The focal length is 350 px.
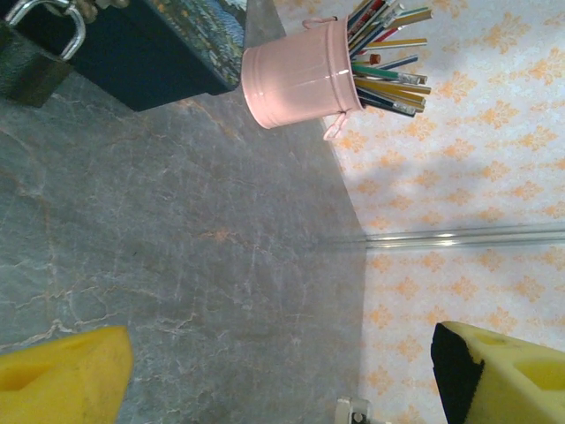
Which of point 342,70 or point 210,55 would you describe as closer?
point 210,55

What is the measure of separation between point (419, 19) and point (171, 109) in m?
0.23

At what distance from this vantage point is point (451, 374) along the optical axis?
8.3 cm

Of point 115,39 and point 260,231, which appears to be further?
point 260,231

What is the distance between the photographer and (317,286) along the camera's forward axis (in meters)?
0.52

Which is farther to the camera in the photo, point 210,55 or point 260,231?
point 260,231

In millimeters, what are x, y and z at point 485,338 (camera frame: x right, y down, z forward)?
(47, 29, 79)

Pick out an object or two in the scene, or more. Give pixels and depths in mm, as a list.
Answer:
- padlock (31, 57): 146 mm
- tin (150, 63): 181 mm

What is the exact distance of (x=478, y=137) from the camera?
0.62m

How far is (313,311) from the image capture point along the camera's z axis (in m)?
0.50

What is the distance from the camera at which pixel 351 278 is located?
72.5cm

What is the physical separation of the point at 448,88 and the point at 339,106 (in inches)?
12.40

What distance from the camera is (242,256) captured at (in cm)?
33.7

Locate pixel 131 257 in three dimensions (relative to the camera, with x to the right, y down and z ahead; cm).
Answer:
(-9.2, 2.8, 21.7)

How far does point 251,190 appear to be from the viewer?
0.36 m

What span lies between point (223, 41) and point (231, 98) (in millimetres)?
149

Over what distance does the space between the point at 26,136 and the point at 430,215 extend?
0.82 m

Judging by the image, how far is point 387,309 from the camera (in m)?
0.83
